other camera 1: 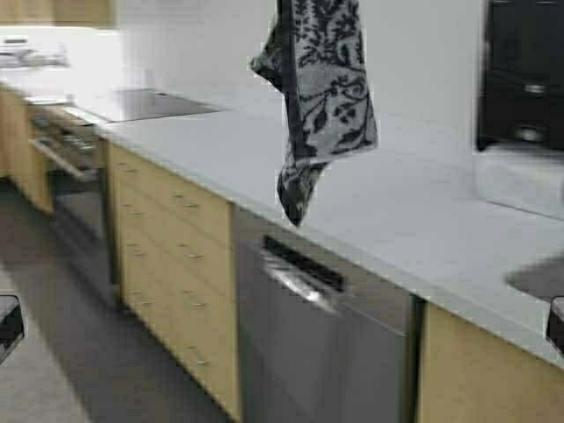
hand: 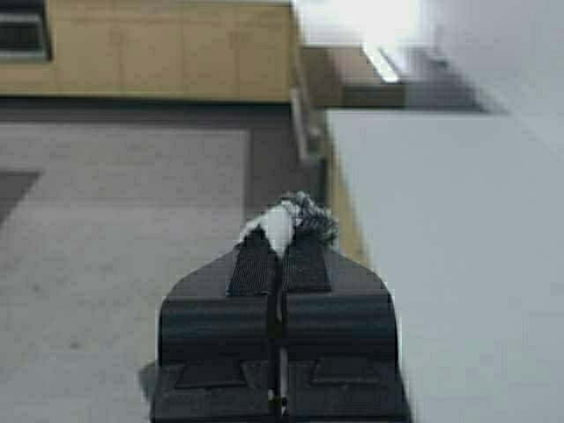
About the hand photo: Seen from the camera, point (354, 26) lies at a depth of nine feet.
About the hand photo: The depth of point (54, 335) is six feet.
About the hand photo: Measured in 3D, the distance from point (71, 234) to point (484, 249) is six feet.
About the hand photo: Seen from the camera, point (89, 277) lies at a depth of seven feet.
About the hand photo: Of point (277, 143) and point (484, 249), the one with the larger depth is point (277, 143).
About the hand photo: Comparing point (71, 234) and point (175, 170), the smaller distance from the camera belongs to point (71, 234).
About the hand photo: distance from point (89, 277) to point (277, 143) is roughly five feet
